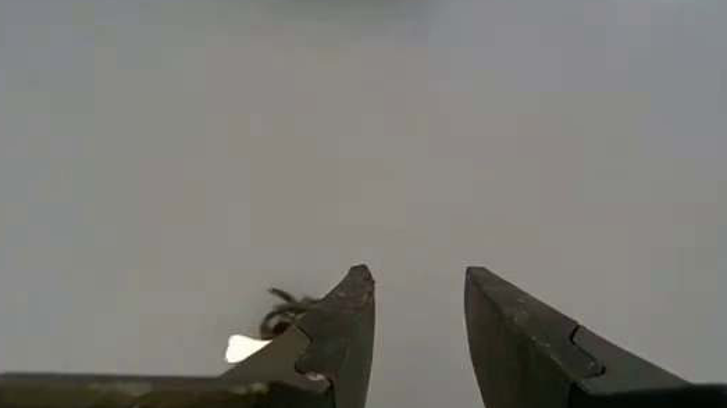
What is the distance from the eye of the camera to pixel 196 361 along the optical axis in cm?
15.4

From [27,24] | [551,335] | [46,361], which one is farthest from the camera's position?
[27,24]

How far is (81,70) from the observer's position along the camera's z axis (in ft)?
0.687

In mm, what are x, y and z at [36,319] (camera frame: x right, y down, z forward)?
(-116, 41, 157)

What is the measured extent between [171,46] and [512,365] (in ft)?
0.697

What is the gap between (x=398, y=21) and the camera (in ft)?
0.765

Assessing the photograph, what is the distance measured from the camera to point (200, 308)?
0.162 metres

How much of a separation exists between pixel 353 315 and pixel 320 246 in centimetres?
9.9

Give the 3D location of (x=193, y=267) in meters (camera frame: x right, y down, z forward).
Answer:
(-0.064, 0.024, 0.169)

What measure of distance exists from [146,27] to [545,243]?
0.698 feet

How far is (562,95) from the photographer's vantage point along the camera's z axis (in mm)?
216

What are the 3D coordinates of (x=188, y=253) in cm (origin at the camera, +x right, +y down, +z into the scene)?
(-6.7, 1.9, 17.1)

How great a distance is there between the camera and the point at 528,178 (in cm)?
19.4

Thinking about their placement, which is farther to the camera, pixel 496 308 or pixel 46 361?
pixel 46 361

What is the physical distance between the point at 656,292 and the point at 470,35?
147 mm

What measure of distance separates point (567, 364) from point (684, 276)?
0.501 ft

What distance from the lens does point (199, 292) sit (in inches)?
6.48

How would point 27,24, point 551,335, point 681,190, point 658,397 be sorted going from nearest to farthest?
point 658,397 → point 551,335 → point 681,190 → point 27,24

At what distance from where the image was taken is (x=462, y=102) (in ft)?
0.691

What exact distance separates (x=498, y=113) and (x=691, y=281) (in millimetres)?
105

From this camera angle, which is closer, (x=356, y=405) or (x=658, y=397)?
(x=658, y=397)

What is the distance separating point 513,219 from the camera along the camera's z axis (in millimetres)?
184

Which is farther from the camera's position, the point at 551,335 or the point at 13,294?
the point at 13,294
